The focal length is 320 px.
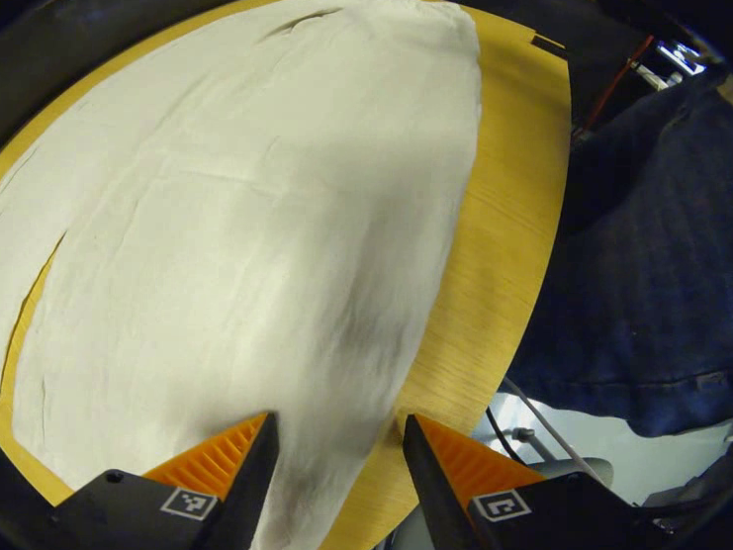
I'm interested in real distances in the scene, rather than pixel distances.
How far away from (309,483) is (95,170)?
286 millimetres

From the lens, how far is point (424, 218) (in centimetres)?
16.5

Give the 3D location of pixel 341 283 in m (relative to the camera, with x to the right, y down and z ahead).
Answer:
(-0.012, 0.005, 0.153)

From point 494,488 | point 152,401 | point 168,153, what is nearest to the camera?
point 494,488

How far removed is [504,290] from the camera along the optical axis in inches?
6.09

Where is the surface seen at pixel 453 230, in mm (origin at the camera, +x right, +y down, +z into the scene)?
(47, -27, 163)

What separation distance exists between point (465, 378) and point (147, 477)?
14.3 cm

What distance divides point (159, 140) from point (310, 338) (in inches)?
7.82

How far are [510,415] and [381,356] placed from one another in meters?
0.899

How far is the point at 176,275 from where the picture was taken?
14.8 cm

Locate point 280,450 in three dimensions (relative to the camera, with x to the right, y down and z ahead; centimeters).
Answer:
(-4.0, 9.6, 12.6)

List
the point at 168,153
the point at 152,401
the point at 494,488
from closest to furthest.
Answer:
1. the point at 494,488
2. the point at 152,401
3. the point at 168,153

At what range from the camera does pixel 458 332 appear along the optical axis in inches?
5.79

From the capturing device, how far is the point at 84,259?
0.467ft

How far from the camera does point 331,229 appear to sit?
6.42 inches

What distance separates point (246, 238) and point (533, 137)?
0.217m

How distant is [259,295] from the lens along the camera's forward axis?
14.8 cm

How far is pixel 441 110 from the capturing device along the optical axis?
0.206 metres

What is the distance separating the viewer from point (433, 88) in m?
0.219

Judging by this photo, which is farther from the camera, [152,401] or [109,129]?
[109,129]

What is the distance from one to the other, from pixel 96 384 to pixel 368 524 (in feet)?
0.578

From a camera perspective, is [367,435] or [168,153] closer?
[367,435]

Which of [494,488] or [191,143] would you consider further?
[191,143]
